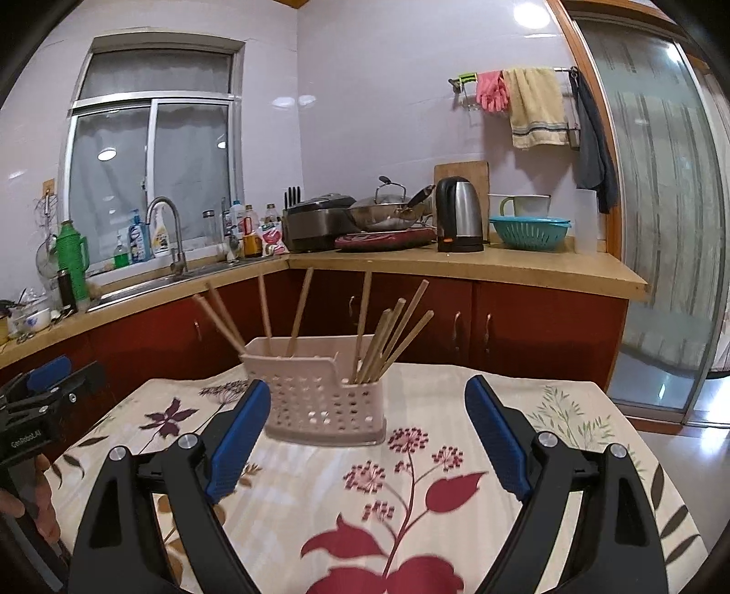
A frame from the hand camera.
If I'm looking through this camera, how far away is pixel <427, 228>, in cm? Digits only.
106.3
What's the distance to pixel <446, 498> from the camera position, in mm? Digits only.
259
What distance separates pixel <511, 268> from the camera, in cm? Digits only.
54.3
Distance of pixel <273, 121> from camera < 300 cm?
Yes.
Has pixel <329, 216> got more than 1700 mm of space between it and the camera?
No.
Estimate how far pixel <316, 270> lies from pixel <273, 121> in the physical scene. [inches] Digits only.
48.8
